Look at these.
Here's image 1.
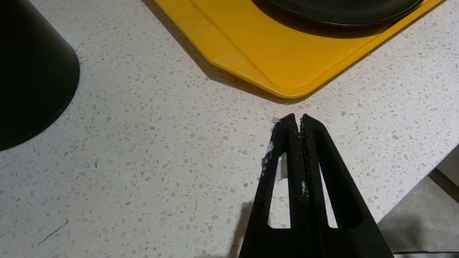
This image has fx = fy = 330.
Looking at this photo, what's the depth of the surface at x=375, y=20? 29.7cm
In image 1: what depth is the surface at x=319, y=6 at 32.0cm
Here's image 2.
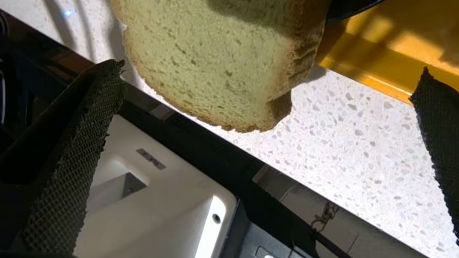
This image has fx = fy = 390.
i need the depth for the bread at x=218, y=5 13.3cm
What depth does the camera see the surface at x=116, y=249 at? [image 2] 30.7cm
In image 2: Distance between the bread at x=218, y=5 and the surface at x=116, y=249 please 23.7cm
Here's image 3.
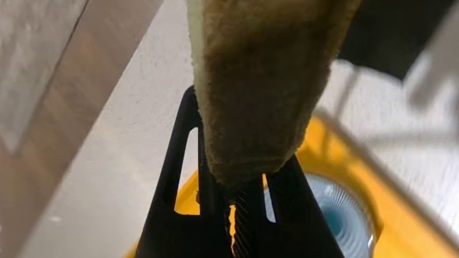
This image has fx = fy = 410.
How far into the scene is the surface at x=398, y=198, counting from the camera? 38.4cm
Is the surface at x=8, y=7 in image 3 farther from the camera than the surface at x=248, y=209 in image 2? yes
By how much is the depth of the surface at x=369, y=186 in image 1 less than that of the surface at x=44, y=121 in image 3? 173.5cm
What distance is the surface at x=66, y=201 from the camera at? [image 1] 26.4cm
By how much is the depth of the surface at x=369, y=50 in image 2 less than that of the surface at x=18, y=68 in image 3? 193.0cm
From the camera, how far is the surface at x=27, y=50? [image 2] 53.2cm
